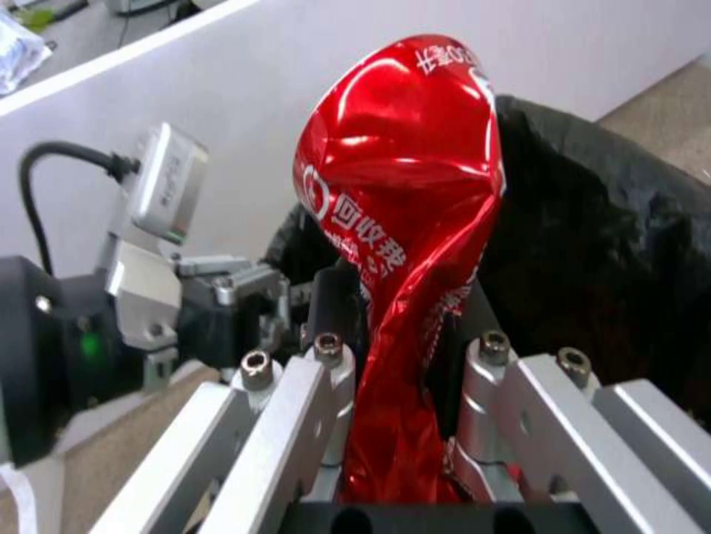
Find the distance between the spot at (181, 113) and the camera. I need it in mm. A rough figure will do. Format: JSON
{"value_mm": 426}
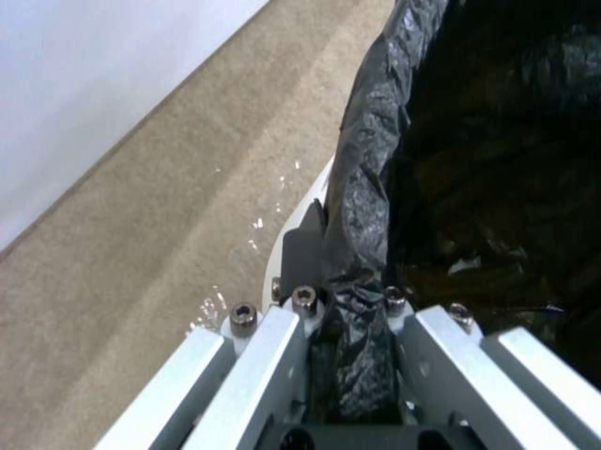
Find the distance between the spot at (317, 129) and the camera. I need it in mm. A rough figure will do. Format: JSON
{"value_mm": 578}
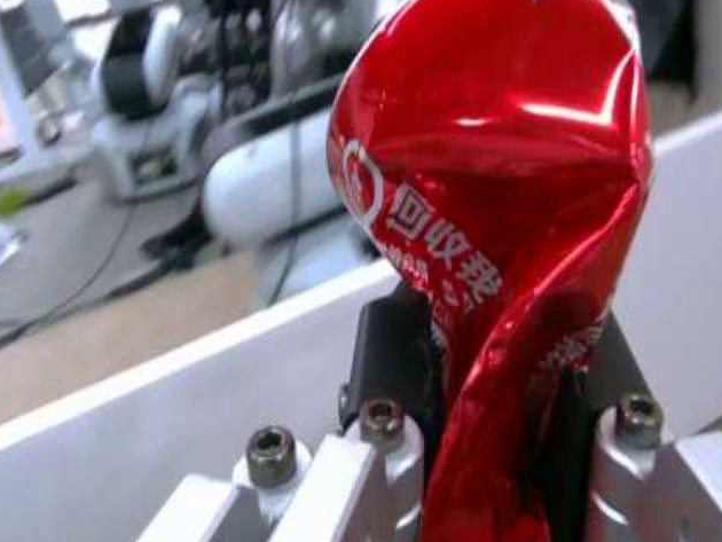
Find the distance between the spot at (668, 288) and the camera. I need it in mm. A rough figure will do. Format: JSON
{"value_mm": 724}
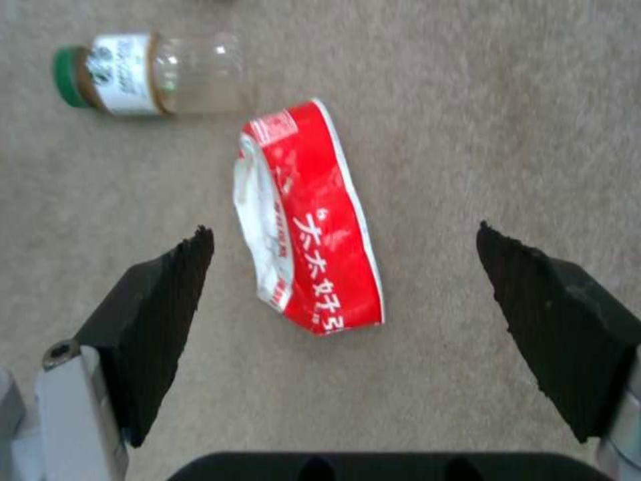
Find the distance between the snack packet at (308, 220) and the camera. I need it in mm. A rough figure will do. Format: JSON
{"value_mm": 274}
